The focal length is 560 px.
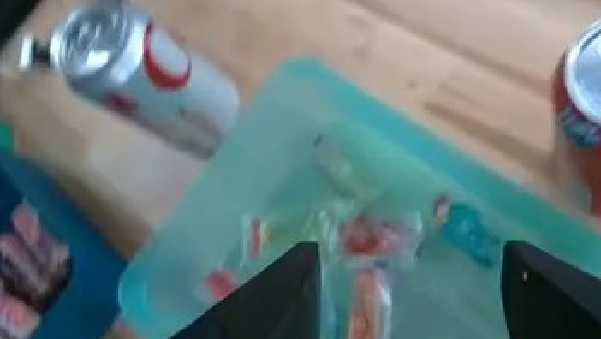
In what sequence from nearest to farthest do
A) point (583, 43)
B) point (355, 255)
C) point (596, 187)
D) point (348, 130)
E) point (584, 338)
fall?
1. point (584, 338)
2. point (583, 43)
3. point (596, 187)
4. point (355, 255)
5. point (348, 130)

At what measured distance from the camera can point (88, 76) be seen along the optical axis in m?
0.330

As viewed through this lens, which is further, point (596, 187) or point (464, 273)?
point (464, 273)

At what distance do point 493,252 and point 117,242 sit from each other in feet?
0.929

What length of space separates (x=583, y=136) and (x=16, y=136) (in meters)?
0.483

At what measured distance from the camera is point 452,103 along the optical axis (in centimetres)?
35.9

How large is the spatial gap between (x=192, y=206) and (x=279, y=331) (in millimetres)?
282

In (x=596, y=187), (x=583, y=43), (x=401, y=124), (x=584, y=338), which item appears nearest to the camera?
(x=584, y=338)

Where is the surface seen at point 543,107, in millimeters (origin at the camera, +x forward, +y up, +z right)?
(333, 39, 152)

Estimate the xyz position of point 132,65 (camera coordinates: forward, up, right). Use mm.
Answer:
(332, 60, -95)

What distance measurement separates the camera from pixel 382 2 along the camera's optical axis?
407 millimetres

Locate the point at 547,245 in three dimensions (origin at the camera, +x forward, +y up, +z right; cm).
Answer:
(29.7, -4.3, 13.8)

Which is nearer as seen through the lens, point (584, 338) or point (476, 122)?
point (584, 338)

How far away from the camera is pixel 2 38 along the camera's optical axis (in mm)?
573

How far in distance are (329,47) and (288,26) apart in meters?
0.043

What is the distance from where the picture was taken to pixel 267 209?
383 mm

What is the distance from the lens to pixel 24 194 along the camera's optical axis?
0.404 m

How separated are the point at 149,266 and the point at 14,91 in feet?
0.964

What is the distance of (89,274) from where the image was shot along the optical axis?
1.209 ft

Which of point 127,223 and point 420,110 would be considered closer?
point 420,110

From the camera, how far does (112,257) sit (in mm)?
412

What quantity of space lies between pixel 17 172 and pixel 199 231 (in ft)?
0.547

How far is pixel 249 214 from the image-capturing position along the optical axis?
38.1 centimetres
